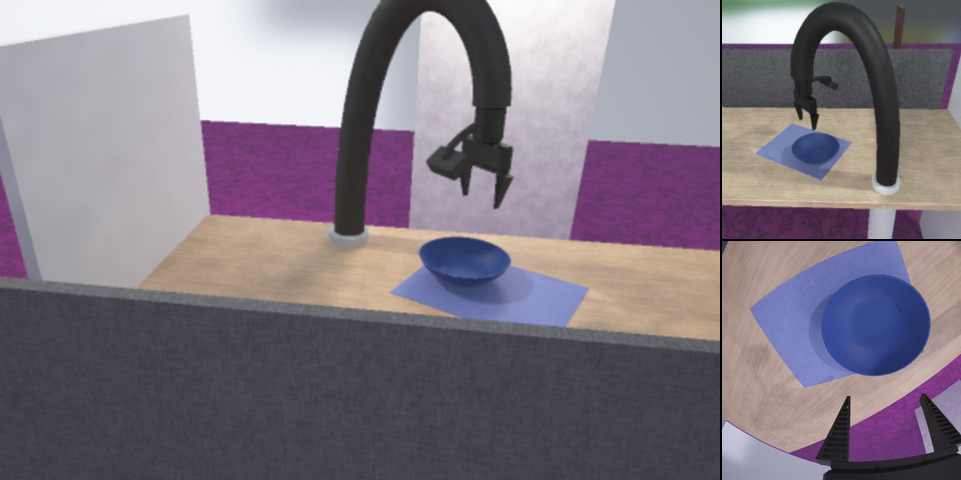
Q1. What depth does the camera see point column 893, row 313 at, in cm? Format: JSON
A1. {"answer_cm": 22.3}

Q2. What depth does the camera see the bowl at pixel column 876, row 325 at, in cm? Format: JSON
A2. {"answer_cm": 24.0}

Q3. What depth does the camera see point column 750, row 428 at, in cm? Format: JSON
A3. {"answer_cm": 59.5}

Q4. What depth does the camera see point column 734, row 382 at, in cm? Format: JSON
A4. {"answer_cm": 38.2}

